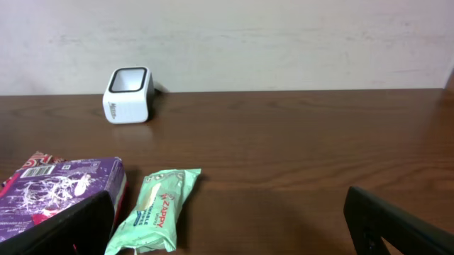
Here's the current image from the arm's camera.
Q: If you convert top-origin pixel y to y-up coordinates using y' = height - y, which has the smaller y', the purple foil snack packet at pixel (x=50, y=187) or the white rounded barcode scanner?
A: The purple foil snack packet
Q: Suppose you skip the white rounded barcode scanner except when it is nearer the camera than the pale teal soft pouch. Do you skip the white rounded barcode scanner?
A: Yes
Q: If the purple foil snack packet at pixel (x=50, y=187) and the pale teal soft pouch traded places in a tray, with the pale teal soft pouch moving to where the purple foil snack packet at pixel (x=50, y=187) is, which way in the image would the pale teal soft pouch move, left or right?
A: Left
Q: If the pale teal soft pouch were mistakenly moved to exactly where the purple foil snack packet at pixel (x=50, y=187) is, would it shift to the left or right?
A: Left
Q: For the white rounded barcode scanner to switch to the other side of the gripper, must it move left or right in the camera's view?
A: Right
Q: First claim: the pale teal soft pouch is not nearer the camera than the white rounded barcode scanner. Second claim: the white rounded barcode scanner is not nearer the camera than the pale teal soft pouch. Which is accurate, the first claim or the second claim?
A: The second claim
